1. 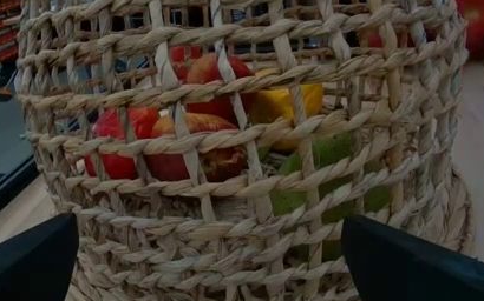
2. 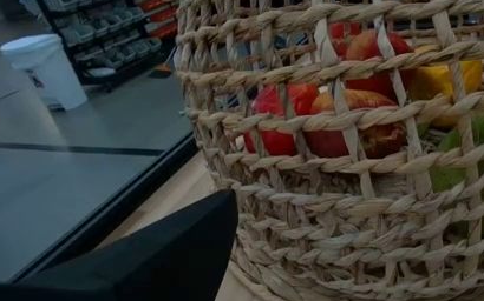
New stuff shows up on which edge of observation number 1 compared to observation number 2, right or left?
right
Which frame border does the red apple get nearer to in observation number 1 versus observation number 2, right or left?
left
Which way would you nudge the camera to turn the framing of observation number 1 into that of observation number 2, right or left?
left
